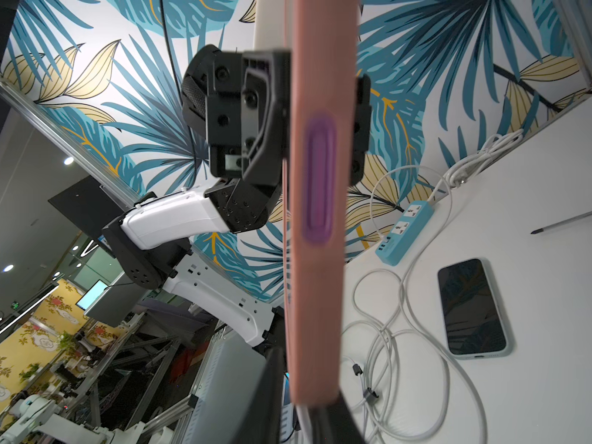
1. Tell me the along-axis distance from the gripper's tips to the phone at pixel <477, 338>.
Approx. 6.9 in.
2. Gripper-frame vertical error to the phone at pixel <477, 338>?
It's 7.9 in down in the gripper's frame.
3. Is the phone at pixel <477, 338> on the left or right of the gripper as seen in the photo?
Going by the photo, right.
